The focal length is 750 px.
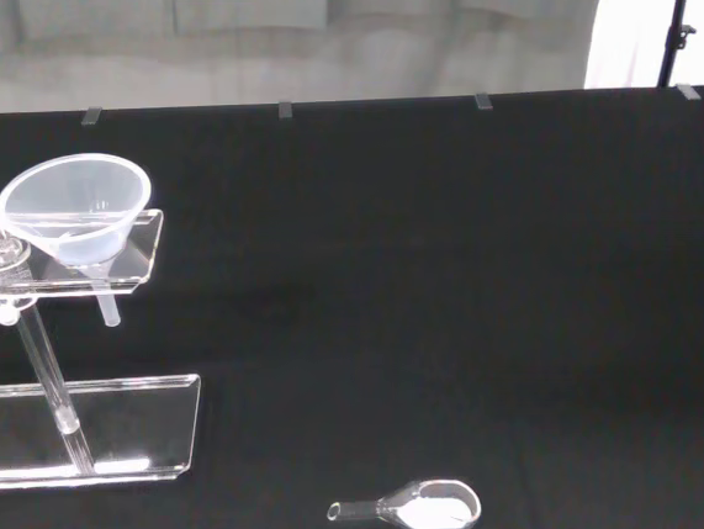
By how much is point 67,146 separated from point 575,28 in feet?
2.964

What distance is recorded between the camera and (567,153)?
92.9cm

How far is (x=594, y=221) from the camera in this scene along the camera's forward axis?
2.694 ft

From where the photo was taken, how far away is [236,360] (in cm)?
66.1

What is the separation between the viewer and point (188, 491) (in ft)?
1.835

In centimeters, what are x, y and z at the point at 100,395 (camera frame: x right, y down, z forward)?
(-21.0, 10.9, 62.9)

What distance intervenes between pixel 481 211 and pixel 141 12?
721 mm

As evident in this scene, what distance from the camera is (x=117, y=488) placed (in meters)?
0.561

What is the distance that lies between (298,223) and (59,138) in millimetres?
365

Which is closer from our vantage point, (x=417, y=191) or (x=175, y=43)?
(x=417, y=191)

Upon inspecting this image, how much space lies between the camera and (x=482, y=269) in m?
0.759

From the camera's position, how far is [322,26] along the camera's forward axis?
1.271m

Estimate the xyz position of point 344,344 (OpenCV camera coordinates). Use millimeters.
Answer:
(-7, 72, 676)

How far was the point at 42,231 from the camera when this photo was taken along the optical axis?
47.5 centimetres

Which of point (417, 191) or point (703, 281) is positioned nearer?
point (703, 281)

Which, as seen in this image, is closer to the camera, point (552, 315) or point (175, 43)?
point (552, 315)

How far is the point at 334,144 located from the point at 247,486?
502 mm
